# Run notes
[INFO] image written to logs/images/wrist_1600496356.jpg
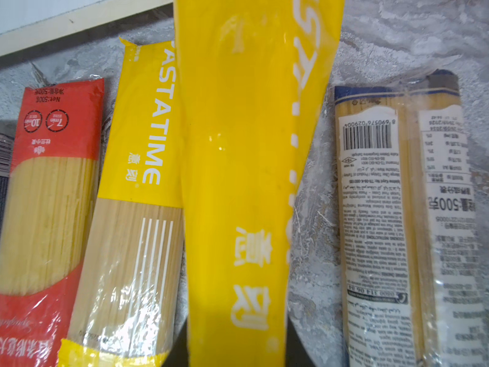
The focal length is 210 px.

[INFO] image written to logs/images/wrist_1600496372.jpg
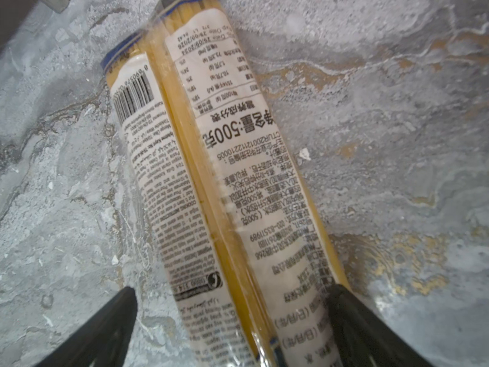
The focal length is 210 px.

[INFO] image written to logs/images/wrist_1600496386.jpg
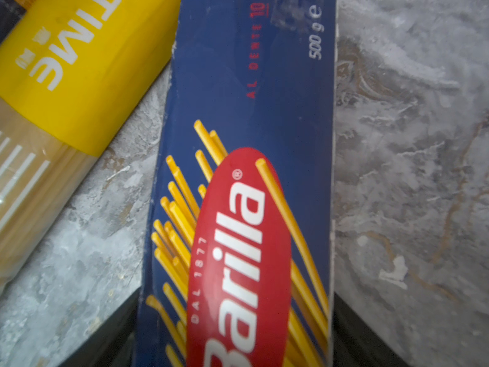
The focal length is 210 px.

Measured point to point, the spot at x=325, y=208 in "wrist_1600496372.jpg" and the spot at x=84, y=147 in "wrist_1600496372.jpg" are 7in apart.
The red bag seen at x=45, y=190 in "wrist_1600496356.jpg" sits 7in from the camera.
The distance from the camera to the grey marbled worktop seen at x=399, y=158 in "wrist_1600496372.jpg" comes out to 4in.
